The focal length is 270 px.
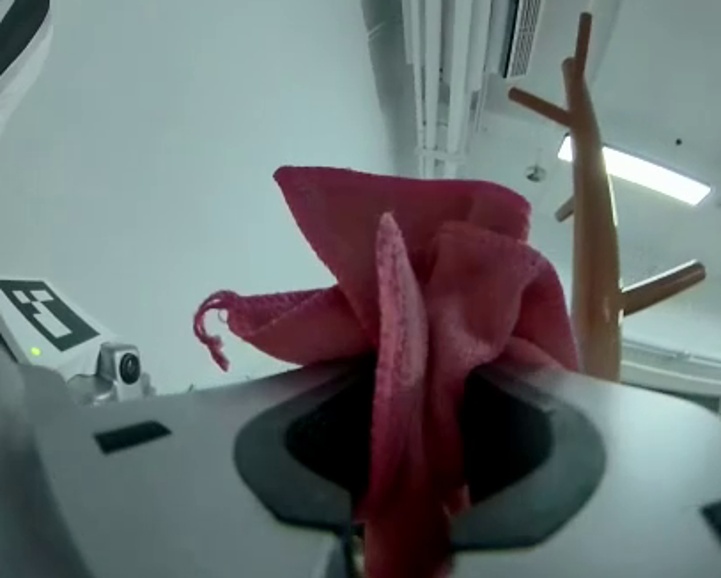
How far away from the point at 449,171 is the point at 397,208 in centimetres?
210.3

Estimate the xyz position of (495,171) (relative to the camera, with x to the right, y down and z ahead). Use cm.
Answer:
(126.3, -108.5, 212.3)

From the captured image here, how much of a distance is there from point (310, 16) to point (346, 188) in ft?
4.530

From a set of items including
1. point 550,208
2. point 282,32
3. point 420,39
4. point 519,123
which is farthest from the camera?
point 550,208

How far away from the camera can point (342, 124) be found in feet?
4.559

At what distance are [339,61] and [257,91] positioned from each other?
1.990ft

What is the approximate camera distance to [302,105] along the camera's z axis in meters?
1.064

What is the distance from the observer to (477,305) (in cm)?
9.2

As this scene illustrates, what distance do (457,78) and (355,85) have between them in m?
0.635

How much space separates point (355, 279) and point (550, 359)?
84mm

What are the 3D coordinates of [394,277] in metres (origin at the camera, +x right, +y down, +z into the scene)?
(0.011, -0.004, 0.086)

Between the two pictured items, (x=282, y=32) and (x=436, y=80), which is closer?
(x=282, y=32)

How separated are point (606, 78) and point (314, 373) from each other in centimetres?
236.0

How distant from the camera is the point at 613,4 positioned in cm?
52.3

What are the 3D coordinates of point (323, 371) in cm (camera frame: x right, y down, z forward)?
(-1.3, 2.9, 9.6)

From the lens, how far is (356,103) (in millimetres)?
1418

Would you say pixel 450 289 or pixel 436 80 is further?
pixel 436 80

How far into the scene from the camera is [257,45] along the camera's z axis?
719 mm

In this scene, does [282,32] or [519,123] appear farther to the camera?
[519,123]

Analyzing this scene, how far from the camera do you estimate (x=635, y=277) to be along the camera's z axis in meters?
2.010

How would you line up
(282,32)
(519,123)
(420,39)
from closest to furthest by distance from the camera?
1. (282,32)
2. (420,39)
3. (519,123)

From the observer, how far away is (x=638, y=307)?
11.4cm

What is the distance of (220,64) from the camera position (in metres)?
0.656
